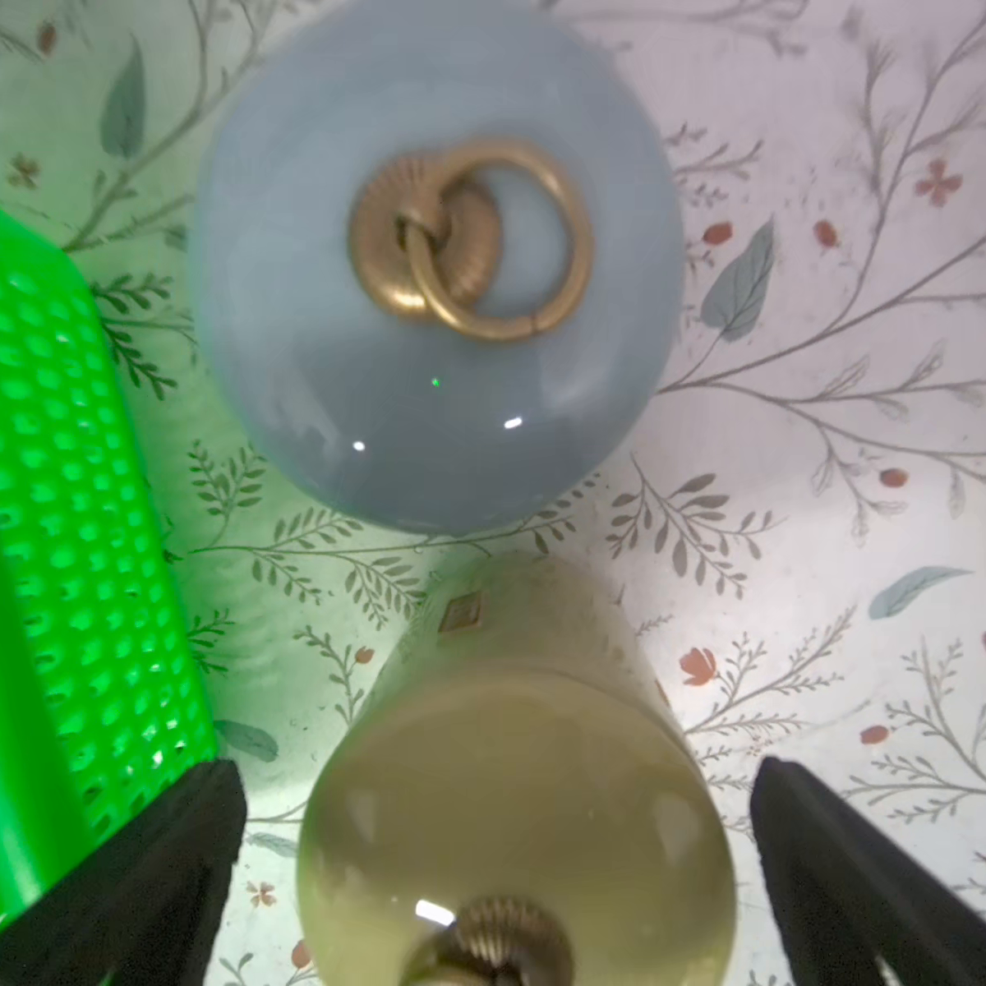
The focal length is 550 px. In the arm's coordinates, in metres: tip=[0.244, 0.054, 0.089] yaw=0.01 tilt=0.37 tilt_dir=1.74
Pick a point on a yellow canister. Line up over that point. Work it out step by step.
Yellow canister: pixel (517, 819)
Going straight down, the gripper lands at: (500, 797)
Offset right in the image ≈ 0.003 m
Offset up in the image ≈ 0.002 m
Image right, in the arm's axes = (cos(yaw), sin(yaw)) = (cos(0.01), sin(0.01)) = (1.000, 0.010)
Image up, in the arm's axes = (-sin(yaw), cos(yaw)) = (-0.010, 1.000)
Move = offset right × image right + offset up × image up = 0.003 × (1.000, 0.010) + 0.002 × (-0.010, 1.000) = (0.003, 0.002) m
Target = tip + move = (0.244, 0.054) + (0.003, 0.002) = (0.247, 0.056) m
Length of the move = √(0.003² + 0.002²) = 0.004 m
Lined up to begin with (within 0.02 m)? 0.004 < 0.02, so yes
